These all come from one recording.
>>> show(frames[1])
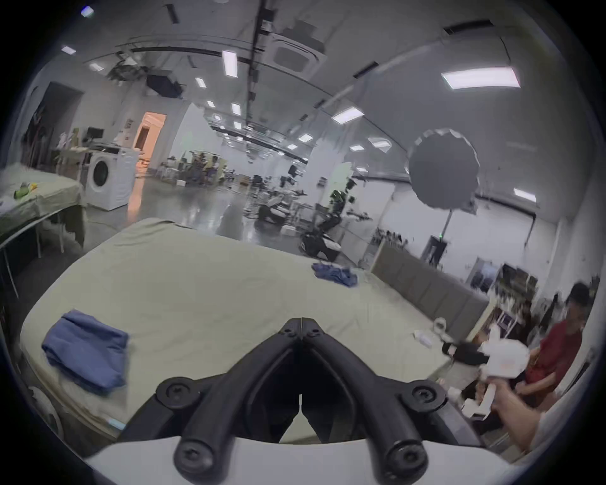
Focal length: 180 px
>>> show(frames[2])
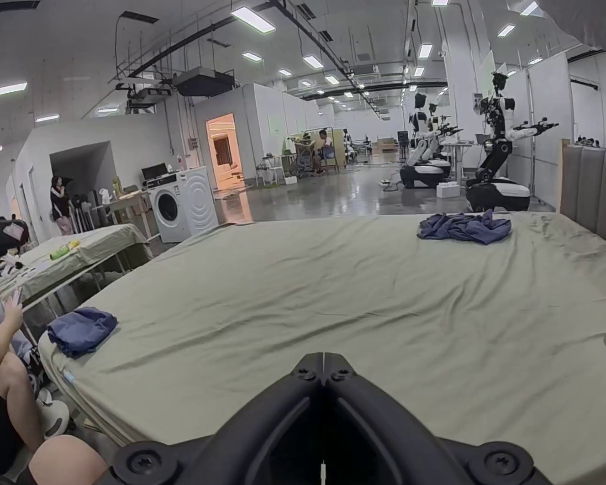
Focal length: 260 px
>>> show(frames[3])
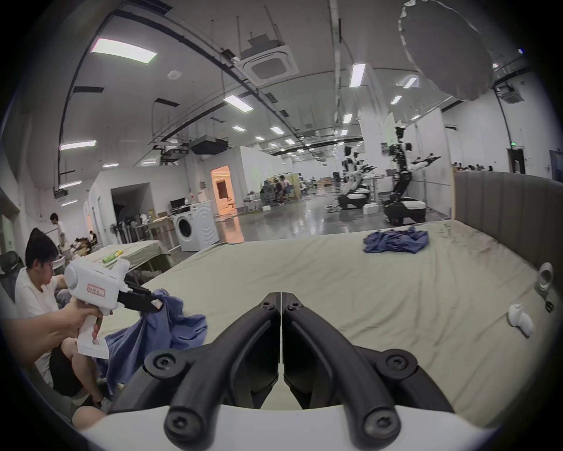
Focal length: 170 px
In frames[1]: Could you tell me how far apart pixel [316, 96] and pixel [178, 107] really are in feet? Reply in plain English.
distance from pixel [316, 96] to pixel [178, 107] is roughly 17.8 feet
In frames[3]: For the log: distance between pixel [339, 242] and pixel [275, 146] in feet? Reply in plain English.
distance from pixel [339, 242] to pixel [275, 146] is roughly 26.5 feet
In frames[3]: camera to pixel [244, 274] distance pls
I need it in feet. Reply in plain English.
Along the camera's viewing axis, pixel [244, 274] is 2.4 feet out.
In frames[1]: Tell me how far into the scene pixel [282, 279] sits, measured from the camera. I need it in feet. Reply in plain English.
Pixel [282, 279] appears at a camera distance of 2.9 feet.
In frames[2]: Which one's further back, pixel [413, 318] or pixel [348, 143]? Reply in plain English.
Seen from the camera, of pixel [413, 318] and pixel [348, 143] the further one is pixel [348, 143].
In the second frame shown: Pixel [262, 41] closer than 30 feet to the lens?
yes
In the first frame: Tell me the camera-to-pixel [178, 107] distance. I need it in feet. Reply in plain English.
The z-distance from the camera to pixel [178, 107] is 14.4 feet.
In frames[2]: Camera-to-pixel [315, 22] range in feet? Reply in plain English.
Relative to the camera, pixel [315, 22] sits at a depth of 20.2 feet.
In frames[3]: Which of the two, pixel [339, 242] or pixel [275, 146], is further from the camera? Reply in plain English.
Of pixel [339, 242] and pixel [275, 146], the one with the larger depth is pixel [275, 146].
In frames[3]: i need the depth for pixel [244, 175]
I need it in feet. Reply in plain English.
Pixel [244, 175] sits 23.4 feet from the camera.
